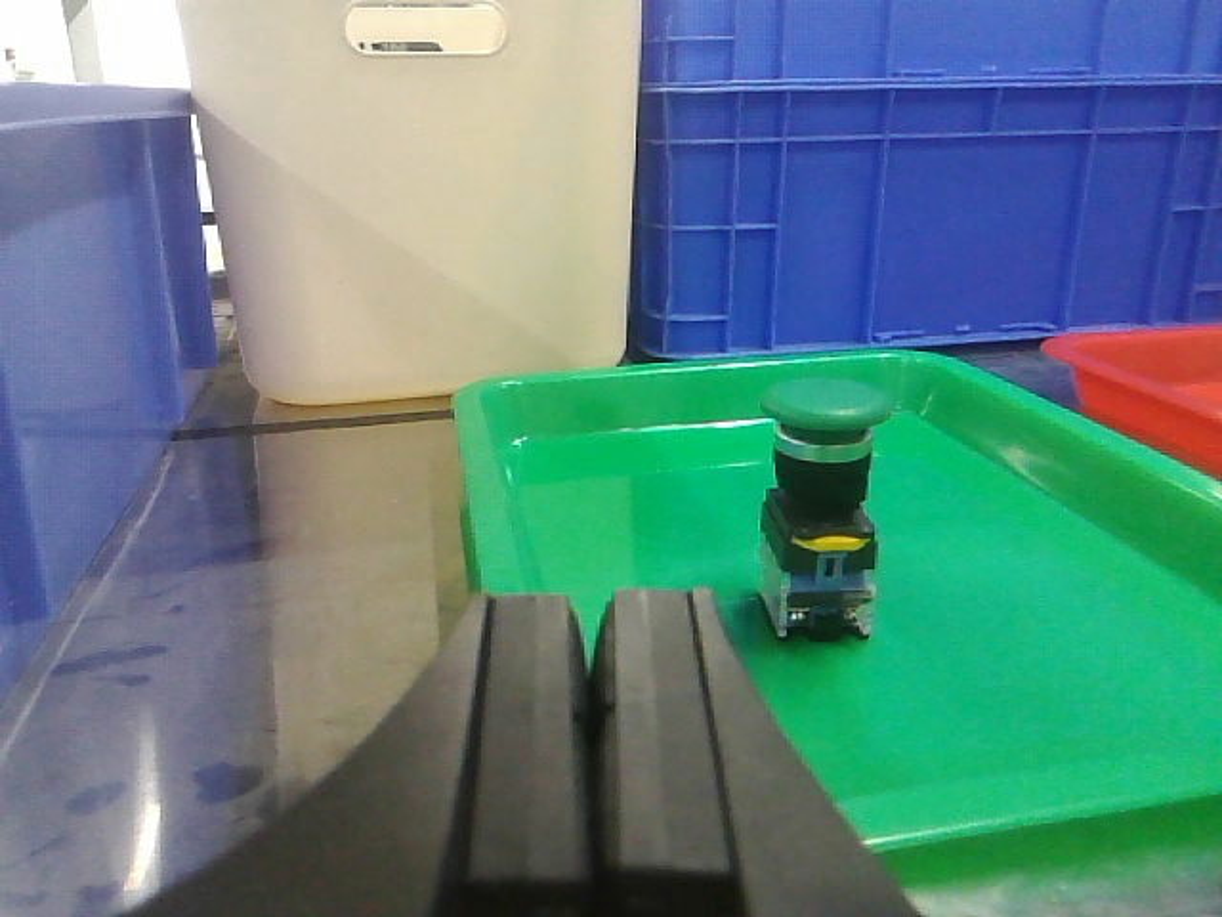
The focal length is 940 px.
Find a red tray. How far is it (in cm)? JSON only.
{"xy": [1173, 390], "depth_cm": 42.7}
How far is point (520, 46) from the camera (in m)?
0.475
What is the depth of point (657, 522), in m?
0.380
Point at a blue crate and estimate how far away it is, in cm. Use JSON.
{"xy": [107, 342], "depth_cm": 37.7}
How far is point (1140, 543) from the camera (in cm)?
34.1
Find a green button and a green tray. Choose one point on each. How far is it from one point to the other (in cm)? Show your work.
Green button: at (808, 405), depth ~ 27.3 cm
Green tray: at (1033, 682), depth ~ 27.2 cm
Offset across the image ~ 10.2 cm
Depth offset = 27.3 - 27.2 = 0.1 cm
Straight-line distance = sqrt(offset across the image**2 + depth offset**2) = sqrt(10.2**2 + 0.1**2) = 10.2 cm
